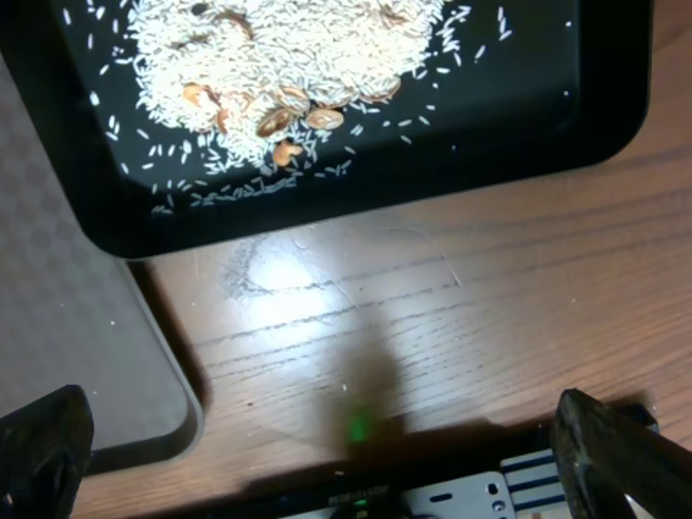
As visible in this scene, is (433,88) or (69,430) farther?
(433,88)

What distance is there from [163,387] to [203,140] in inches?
6.93

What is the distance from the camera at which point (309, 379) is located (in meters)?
0.321

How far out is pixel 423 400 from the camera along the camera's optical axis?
0.330 meters

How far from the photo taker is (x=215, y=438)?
1.123 ft

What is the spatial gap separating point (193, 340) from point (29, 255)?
0.373ft

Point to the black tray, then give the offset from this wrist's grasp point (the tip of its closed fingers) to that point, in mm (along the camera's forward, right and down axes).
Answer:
[580,116], offset (151, 126, -108)

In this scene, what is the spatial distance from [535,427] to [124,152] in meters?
0.327

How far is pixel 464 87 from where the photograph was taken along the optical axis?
0.241 m

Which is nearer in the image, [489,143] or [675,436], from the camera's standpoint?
[489,143]

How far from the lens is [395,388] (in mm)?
325

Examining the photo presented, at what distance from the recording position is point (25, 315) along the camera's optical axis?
0.957 ft

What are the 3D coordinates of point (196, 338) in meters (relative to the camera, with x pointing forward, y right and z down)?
(0.305, -0.099, 0.052)

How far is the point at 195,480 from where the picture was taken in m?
0.361

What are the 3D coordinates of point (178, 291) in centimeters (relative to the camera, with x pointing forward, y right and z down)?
(29.0, -10.6, 2.0)

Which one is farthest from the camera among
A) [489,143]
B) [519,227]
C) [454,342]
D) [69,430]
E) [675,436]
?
[675,436]

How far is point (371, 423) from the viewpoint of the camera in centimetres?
33.8

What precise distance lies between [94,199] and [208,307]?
0.095 meters
